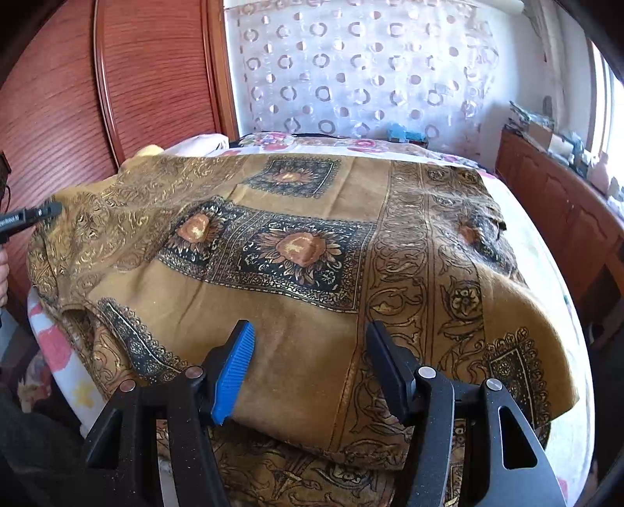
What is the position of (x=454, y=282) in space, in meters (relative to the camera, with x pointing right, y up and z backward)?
(0.084, -0.010, -0.122)

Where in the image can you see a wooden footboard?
(553, 210)

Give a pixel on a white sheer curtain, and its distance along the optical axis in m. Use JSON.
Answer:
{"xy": [351, 67], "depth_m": 1.403}

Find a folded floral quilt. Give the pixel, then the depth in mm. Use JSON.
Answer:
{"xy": [303, 142], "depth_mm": 1285}

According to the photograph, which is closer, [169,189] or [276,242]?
[276,242]

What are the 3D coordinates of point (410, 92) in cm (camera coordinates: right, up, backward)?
(77.4, 135.1, -141.1)

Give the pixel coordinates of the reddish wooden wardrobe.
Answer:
(116, 82)

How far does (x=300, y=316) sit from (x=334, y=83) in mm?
2074

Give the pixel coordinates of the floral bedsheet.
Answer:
[57, 343]

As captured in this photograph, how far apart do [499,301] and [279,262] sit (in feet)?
0.460

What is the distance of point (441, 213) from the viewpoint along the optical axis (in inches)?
7.29

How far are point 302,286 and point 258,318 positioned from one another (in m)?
0.032

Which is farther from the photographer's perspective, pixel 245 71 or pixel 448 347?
pixel 245 71

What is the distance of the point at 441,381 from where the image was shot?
0.065 metres

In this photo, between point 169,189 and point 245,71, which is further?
point 245,71

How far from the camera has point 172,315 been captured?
136mm

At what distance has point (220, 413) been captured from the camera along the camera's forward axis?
2.42 inches

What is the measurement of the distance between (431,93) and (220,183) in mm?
1932

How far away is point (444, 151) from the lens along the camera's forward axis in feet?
5.224

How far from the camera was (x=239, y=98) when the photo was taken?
5.938 feet

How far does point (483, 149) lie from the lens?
1.436 metres

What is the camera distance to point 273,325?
0.122m

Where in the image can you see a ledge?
[534, 153]
